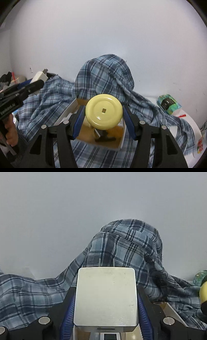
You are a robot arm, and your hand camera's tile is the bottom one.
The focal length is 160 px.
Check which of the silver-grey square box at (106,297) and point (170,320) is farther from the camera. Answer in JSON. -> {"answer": "silver-grey square box at (106,297)"}
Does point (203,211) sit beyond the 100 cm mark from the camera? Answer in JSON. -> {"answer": false}
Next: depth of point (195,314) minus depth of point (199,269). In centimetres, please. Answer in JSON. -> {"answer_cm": -23.4}
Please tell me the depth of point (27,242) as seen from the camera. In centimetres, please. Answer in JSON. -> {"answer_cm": 41.7}
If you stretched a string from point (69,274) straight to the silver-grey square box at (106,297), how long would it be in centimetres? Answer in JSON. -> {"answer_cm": 29.2}
